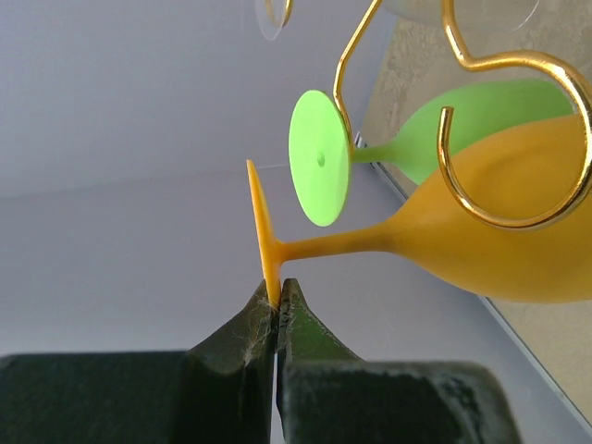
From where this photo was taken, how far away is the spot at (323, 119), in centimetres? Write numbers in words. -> Nineteen centimetres
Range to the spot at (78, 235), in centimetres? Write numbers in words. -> Fifty-two centimetres
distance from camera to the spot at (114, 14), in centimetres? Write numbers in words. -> Forty-three centimetres
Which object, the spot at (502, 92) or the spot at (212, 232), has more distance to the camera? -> The spot at (212, 232)
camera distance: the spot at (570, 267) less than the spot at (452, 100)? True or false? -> True
